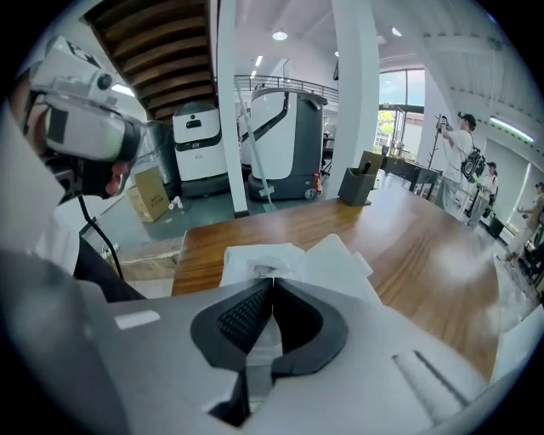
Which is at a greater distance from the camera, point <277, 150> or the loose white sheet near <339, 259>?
point <277, 150>
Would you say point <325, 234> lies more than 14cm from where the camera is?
yes
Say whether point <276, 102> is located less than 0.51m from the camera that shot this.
no
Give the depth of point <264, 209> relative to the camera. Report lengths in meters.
1.199m
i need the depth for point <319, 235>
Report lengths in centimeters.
26.1cm
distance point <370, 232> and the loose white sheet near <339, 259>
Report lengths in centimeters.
14.6cm
